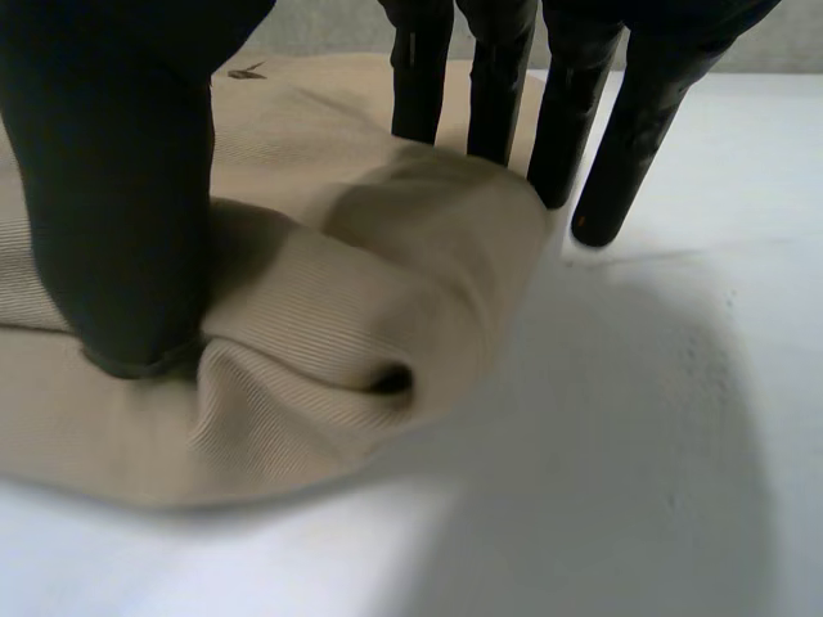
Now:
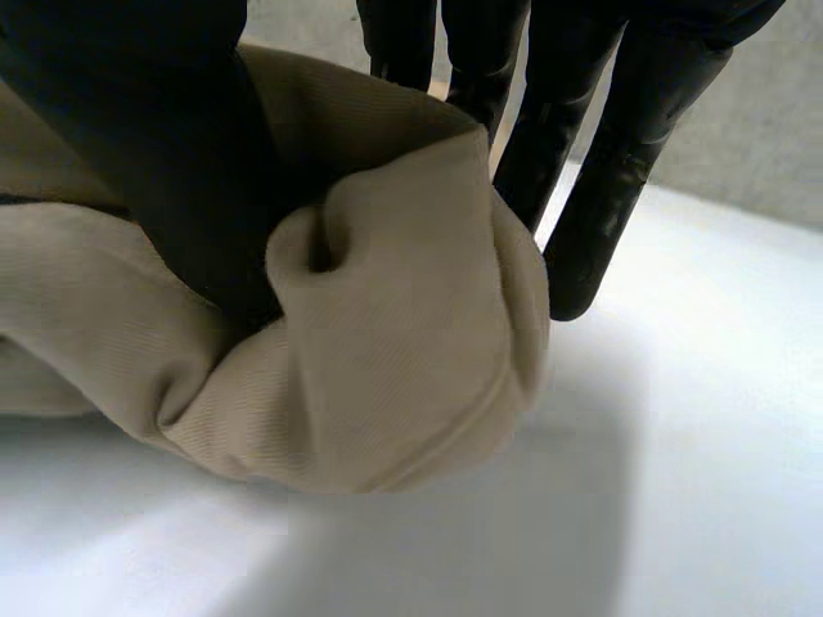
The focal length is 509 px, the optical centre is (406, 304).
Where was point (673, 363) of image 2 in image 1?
[759, 196]
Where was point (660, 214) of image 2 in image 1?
[706, 94]
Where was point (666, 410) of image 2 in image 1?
[764, 226]
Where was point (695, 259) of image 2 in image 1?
[752, 121]
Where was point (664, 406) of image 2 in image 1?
[761, 225]
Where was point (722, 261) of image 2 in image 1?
[779, 118]
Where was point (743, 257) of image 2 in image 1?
[800, 110]
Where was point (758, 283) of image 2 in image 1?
out of view
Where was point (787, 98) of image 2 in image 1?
out of view
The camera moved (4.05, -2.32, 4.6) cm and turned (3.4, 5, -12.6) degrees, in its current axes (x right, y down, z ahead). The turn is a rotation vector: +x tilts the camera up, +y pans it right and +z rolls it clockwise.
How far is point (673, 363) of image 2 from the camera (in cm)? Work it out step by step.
Same point in image 1: (759, 196)
Lens distortion: small
Corrected for the turn = (759, 196) rotated by (-3.4, -5, 12.6) degrees = (706, 302)
Disparity in y = 302 - 363 = -61 px
Pixels from centre = 302 - 304 = -2 px
Depth = (focal length · move down - pixels from centre · move ahead) / disparity = (509 · (-2.32) - (-2) · 4.6) / (-61) = (-1180.88 - (-9.2)) / (-61) = -1171.68 / (-61) = 19.2 cm
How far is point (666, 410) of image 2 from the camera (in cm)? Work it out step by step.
Same point in image 1: (764, 226)
Lens distortion: small
Corrected for the turn = (764, 226) rotated by (-3.4, -5, 12.6) degrees = (705, 330)
Disparity in y = 330 - 410 = -80 px
Pixels from centre = 330 - 304 = 26 px
Depth = (focal length · move down - pixels from centre · move ahead) / disparity = (509 · (-2.32) - 26 · 4.6) / (-80) = (-1180.88 - 119.6) / (-80) = -1300.48 / (-80) = 16.3 cm
